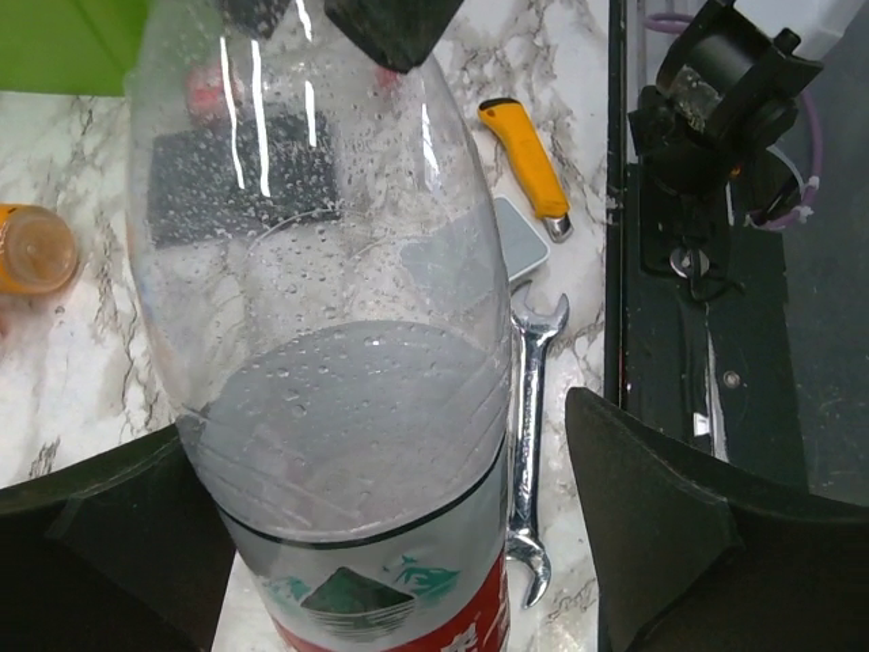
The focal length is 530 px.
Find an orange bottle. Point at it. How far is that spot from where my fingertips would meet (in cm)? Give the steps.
Where the fingertips would meet: pixel (414, 400), depth ≈ 14.9 cm
Orange bottle: pixel (37, 243), depth ≈ 38.0 cm
Ahead = object depth - fingertip depth = 38.0 - 14.9 = 23.1 cm
Right of the fingertips ≈ -28.3 cm
Down from the fingertips ≈ -8.3 cm
Total distance = √(ahead² + right² + down²) = √(23.1² + (-28.3)² + (-8.3)²) = 37.5 cm
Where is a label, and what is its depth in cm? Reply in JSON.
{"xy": [417, 587], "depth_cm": 9.2}
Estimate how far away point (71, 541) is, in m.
0.071
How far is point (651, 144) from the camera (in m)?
0.412
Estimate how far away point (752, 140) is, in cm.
34.4
